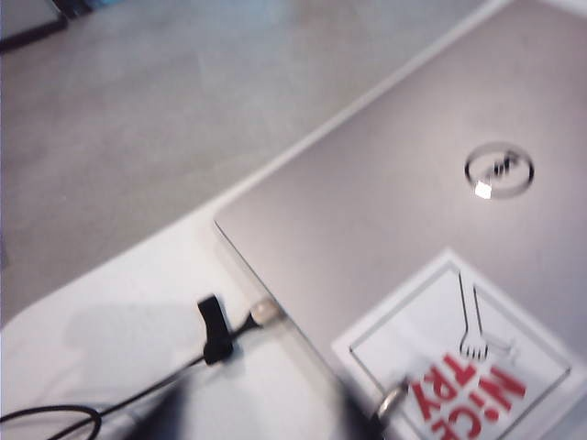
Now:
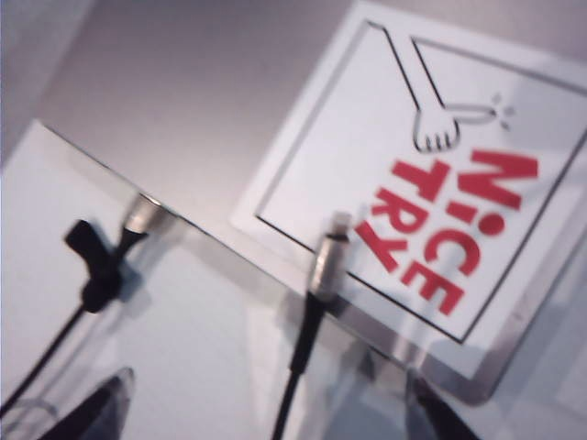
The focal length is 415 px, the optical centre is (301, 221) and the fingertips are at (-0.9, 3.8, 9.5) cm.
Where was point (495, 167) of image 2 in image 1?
[502, 382]
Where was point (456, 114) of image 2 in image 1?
[488, 342]
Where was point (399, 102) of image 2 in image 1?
[456, 320]
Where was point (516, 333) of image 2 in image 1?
out of view
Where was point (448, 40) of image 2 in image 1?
[495, 296]
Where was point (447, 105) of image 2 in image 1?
[483, 334]
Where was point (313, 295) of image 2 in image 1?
[377, 418]
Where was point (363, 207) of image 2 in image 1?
[420, 374]
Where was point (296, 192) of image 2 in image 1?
[380, 346]
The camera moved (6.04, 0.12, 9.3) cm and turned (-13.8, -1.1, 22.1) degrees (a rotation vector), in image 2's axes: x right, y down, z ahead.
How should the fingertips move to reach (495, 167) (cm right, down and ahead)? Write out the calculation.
Match in image 1: (502, 382)
Lens distortion: small
With the camera's turn undone = (502, 382) rotated by (13.8, 1.1, -22.1) degrees = (530, 194)
Parallax in x = 530 - 495 = 35 px
Pixels from centre = 530 - 301 = 229 px
Depth = (focal length · move right - pixels from centre · move ahead) / parallax = (415 · 6.04 - 229 · 9.3) / 35 = (2506.6 - 2129.7) / 35 = 376.9 / 35 = 10.8 cm
Right of the camera = (x - centre x) · depth / focal length = (495 - 301) · 10.8 / 415 = 5.0 cm
Down from the camera = (y - centre y) · depth / focal length = (167 - 221) · 10.8 / 415 = -1.4 cm
Offset = (right, down, depth) - fingertips = (5.0, -1.4, 10.8) - (-0.9, 3.8, 9.5) = (5.9, -5.2, 1.3) cm
Between the fingers? no
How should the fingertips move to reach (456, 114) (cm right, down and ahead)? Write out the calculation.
Match in image 1: (488, 342)
Lens distortion: small
With the camera's turn undone = (488, 342) rotated by (13.8, 1.1, -22.1) degrees = (507, 163)
Parallax in x = 507 - 456 = 51 px
Pixels from centre = 507 - 301 = 206 px
Depth = (focal length · move right - pixels from centre · move ahead) / parallax = (415 · 6.04 - 206 · 9.3) / 51 = (2506.6 - 1915.8) / 51 = 590.8 / 51 = 11.6 cm
Right of the camera = (x - centre x) · depth / focal length = (456 - 301) · 11.6 / 415 = 4.3 cm
Down from the camera = (y - centre y) · depth / focal length = (114 - 221) · 11.6 / 415 = -3.0 cm
Offset = (right, down, depth) - fingertips = (4.3, -3.0, 11.6) - (-0.9, 3.8, 9.5) = (5.2, -6.8, 2.1) cm
Between the fingers? no
